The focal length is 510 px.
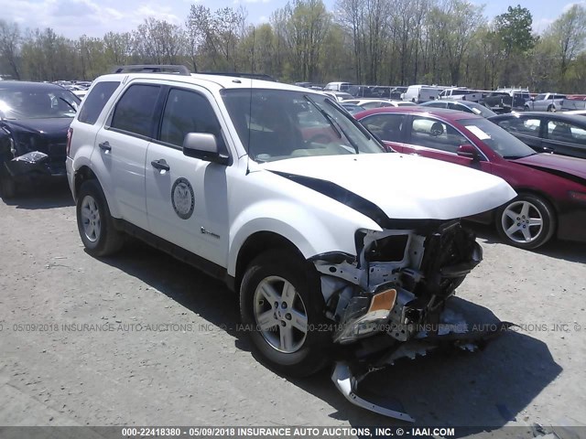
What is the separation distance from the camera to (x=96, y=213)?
17.9ft

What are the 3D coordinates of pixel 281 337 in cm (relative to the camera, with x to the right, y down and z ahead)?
(-8, 80, 344)

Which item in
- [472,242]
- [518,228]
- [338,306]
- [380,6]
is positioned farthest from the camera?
[380,6]

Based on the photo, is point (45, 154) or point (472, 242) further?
point (45, 154)

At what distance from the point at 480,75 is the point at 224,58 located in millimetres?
65449

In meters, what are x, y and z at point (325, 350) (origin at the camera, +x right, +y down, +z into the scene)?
(0.20, 0.82, 3.16)

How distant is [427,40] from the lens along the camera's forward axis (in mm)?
62125

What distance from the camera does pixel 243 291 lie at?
3.63 metres

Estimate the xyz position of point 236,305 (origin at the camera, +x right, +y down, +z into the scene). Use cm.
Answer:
(-52, 79, 466)

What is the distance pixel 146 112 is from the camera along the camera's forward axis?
4738mm

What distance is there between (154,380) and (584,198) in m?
5.25

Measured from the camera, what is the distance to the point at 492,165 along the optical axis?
6805mm

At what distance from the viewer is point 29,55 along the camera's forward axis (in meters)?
60.9

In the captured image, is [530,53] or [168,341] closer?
[168,341]

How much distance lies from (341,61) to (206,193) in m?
58.3

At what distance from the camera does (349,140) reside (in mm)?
4441

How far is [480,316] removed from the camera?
13.9 feet

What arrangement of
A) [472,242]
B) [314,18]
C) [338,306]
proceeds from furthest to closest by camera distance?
[314,18], [472,242], [338,306]

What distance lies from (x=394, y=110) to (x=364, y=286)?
5.68 metres

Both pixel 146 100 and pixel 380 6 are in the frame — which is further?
pixel 380 6

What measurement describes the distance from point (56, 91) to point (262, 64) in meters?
5.24

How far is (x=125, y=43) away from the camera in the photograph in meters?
41.9

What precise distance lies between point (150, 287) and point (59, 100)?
21.2 feet
